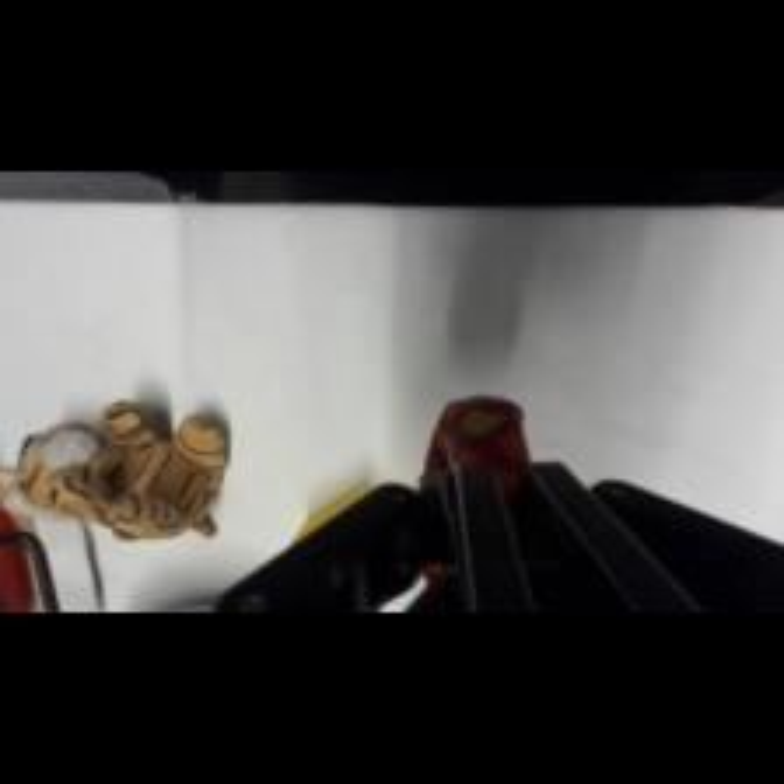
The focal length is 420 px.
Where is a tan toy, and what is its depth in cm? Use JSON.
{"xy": [134, 467], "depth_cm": 27.7}
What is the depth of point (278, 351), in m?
0.283
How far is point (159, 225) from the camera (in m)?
0.274
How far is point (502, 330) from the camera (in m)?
0.263
